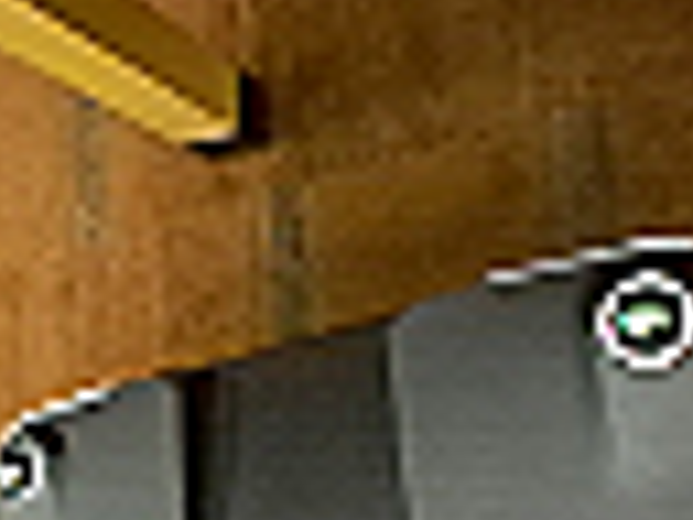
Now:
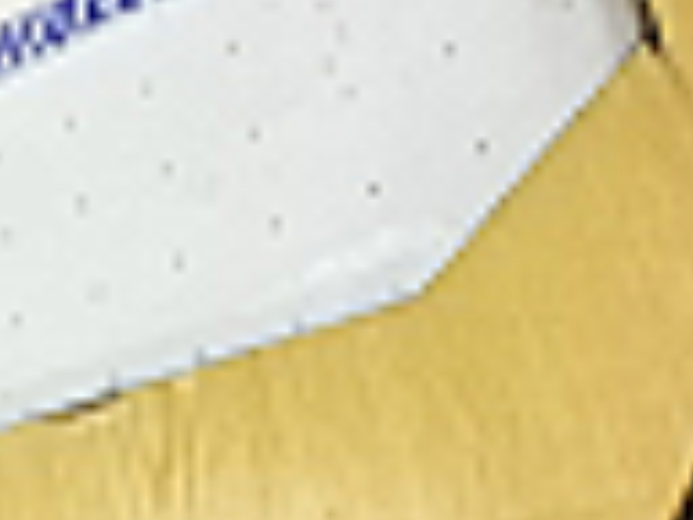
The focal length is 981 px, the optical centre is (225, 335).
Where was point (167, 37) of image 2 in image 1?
out of view
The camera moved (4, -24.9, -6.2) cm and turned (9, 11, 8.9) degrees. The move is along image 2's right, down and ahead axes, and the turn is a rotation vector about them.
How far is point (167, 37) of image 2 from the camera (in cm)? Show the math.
Match in image 1: out of view, so can't triangulate
Estimated depth ~ 26.0 cm
